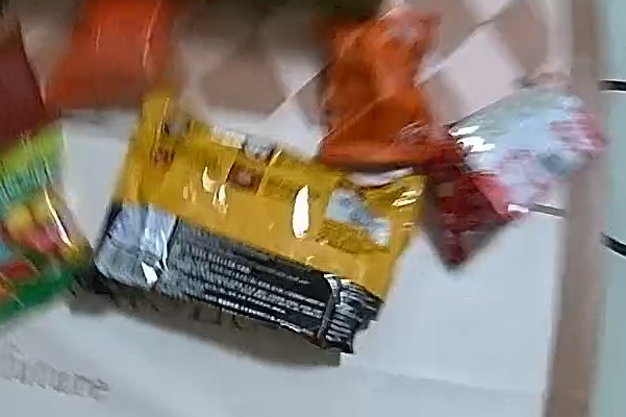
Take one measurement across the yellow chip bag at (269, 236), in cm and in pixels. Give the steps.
Physical size ≈ 14.0 cm
Edge pixels: (118, 186), (390, 277)
Apparent size = √((390 - 118)² + (277 - 186)²) = 287 px
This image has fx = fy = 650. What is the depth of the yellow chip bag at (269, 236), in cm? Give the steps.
Depth = focal length · physical size / apparent size = 650 · 14.0 / 287 = 31.7 cm
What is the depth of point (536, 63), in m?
0.36
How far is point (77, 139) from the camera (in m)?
0.34
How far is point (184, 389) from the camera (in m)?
0.32
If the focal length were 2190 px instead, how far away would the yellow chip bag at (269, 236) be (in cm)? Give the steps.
Depth = focal length · physical size / apparent size = 2190 · 14.0 / 287 = 106.8 cm
